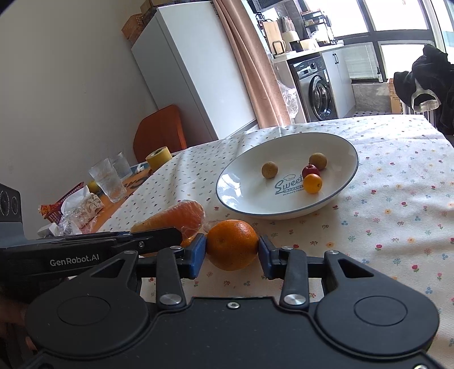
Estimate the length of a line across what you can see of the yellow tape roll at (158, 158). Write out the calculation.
True size ≈ 7.7 cm
Opposite edges: (149, 165), (169, 151)
Apparent size = √((169 − 149)² + (165 − 151)²) = 24 px
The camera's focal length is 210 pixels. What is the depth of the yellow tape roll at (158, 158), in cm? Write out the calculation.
Depth = focal length × true size ÷ apparent size = 210 × 7.7 ÷ 24 = 67.4 cm
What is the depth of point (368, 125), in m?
0.370
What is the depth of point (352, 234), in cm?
19.3
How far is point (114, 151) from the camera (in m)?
1.263
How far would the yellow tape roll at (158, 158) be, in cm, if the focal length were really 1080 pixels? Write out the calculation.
Depth = focal length × true size ÷ apparent size = 1080 × 7.7 ÷ 24 = 346.5 cm
